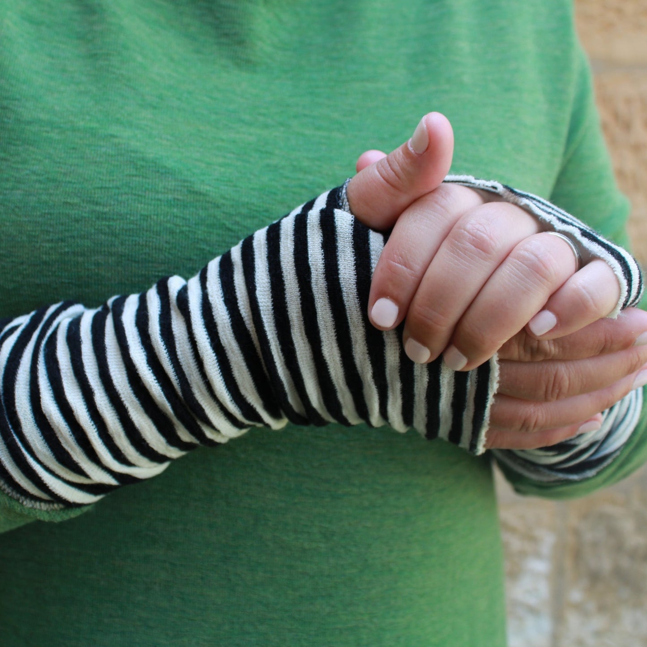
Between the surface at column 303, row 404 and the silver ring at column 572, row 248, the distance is 11 centimetres.
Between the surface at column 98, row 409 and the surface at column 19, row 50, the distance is 17 centimetres.
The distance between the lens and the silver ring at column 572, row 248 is 27 centimetres.
